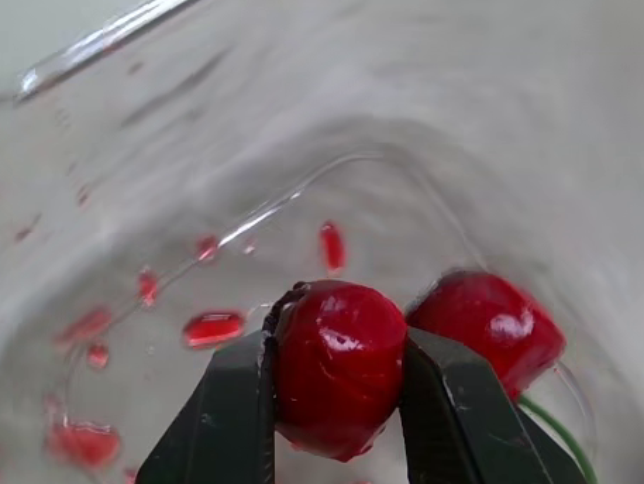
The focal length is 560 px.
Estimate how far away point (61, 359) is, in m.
0.12
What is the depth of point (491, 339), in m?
0.11
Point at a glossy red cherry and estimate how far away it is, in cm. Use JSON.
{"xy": [341, 332], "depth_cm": 8.5}
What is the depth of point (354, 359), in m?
0.08
